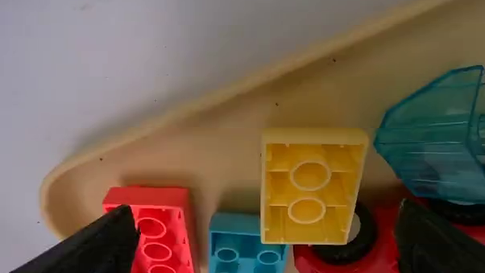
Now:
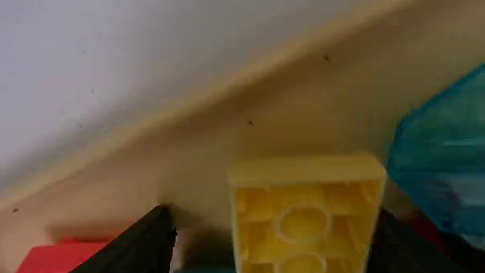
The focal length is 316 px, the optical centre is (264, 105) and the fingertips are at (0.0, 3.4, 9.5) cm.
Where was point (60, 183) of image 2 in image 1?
[137, 140]
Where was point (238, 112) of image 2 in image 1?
[268, 96]
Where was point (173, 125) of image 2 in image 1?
[221, 102]
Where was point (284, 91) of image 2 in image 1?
[303, 83]
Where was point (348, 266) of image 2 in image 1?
[341, 213]
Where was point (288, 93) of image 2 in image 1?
[306, 85]
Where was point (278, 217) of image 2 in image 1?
[293, 169]
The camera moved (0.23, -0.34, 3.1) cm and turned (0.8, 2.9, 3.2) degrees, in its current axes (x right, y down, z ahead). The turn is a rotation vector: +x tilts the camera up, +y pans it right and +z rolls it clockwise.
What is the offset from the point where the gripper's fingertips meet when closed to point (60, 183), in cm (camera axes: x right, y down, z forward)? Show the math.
Match in image 1: (137, 140)
Lens distortion: small
Without the rotation = (137, 140) rotated by (-0.8, -2.9, -3.2) degrees = (120, 153)
Parallax in x = 120 - 60 = 60 px
Pixels from centre = 120 - 264 = -144 px
Depth = (focal length · move right - pixels from centre · move ahead) / parallax = (316 · 0.23 - (-144) · 3.1) / 60 = (72.68 - (-446.4)) / 60 = 519.08 / 60 = 8.7 cm
Right of the camera = (x - centre x) · depth / focal length = (60 - 264) · 8.7 / 316 = -5.6 cm
Down from the camera = (y - centre y) · depth / focal length = (183 - 105) · 8.7 / 316 = 2.1 cm
From the fingertips = (right, down, depth) - fingertips = (-5.6, 2.1, 8.7) - (0.0, 3.4, 9.5) = (-5.6, -1.3, -0.8) cm
If I closed now, would that point be between the fingertips? no
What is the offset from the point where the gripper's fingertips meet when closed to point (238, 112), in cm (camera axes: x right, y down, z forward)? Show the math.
Match in image 1: (268, 96)
Lens distortion: small
Without the rotation = (268, 96) rotated by (-0.8, -2.9, -3.2) degrees = (252, 101)
Parallax in x = 252 - 238 = 14 px
Pixels from centre = 252 - 264 = -12 px
Depth = (focal length · move right - pixels from centre · move ahead) / parallax = (316 · 0.23 - (-12) · 3.1) / 14 = (72.68 - (-37.2)) / 14 = 109.88 / 14 = 7.8 cm
Right of the camera = (x - centre x) · depth / focal length = (238 - 264) · 7.8 / 316 = -0.6 cm
Down from the camera = (y - centre y) · depth / focal length = (112 - 105) · 7.8 / 316 = 0.2 cm
From the fingertips = (right, down, depth) - fingertips = (-0.6, 0.2, 7.8) - (0.0, 3.4, 9.5) = (-0.6, -3.2, -1.7) cm
If I closed now, would that point be between the fingertips? no
